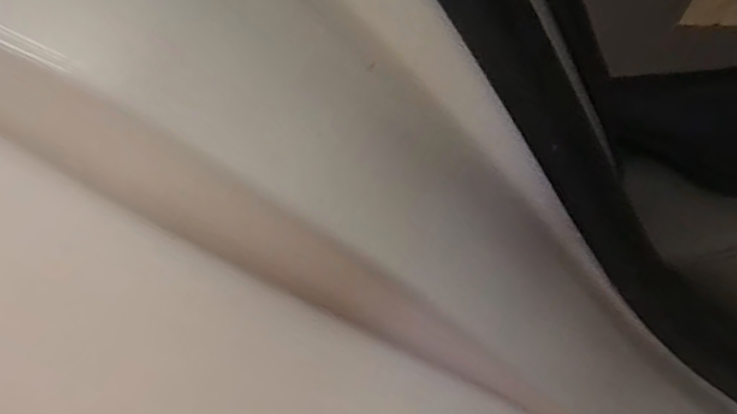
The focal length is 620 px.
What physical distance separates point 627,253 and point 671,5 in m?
0.366

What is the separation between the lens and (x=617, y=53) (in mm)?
491

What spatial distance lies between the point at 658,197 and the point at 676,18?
221 millimetres

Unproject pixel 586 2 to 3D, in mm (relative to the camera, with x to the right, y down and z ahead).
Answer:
(201, -188, 552)

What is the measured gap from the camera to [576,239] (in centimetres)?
25.6

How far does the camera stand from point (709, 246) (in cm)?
36.0

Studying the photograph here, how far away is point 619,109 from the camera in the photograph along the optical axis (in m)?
0.447

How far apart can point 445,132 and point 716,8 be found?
0.428m

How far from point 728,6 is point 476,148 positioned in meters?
0.418

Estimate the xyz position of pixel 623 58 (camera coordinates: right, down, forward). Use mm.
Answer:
(208, -121, 484)

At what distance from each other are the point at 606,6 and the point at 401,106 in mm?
417

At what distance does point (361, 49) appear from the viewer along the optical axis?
206 millimetres

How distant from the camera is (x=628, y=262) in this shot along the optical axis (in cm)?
27.6

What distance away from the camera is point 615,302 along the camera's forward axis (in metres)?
0.276

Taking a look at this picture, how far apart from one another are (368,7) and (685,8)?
1.479ft

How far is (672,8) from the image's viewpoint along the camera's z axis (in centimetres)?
53.2

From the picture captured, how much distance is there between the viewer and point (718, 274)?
1.180 feet

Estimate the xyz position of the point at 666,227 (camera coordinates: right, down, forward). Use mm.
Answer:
(192, 13, 379)
